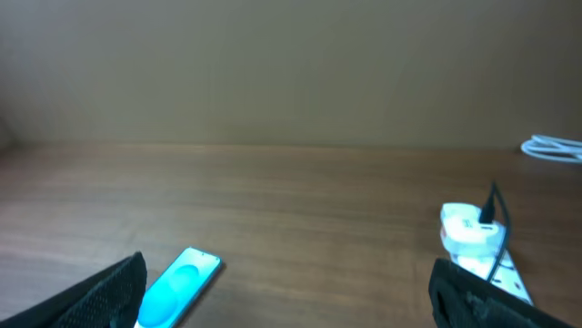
* **Vertical direction from the gripper axis to the phone in wrist view:** down
* **TCP lateral offset to the phone:** 0.148 m to the left
* **the phone camera range:** 0.379 m
